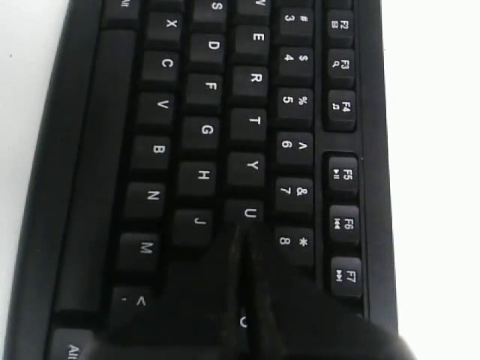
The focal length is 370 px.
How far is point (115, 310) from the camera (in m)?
0.13
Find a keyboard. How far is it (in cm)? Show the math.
Location: (202, 90)
Opposite edges: (31, 180), (388, 180)
Apparent span = 388 − 31 = 357 px
Actual span ≈ 14.1 cm
Distance = focal length × actual span / apparent span = 370 × 14.1 / 357 = 14.6 cm
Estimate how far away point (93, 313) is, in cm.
12.9
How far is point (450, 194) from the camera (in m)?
0.16
